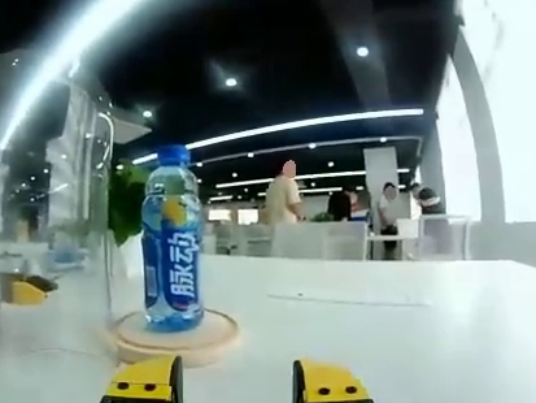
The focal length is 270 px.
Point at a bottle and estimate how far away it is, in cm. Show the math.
Location: (170, 212)
Edges: (143, 240), (201, 238)
Apparent size = sqrt((201 - 143)^2 + (240 - 238)^2) = 58 px
Actual size: about 6.3 cm
Distance from the camera = focal length * actual size / apparent size = 270 * 6.3 / 58 = 29.3 cm
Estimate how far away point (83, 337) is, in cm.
27.0
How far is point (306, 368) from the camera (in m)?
0.090
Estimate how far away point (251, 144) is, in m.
4.743
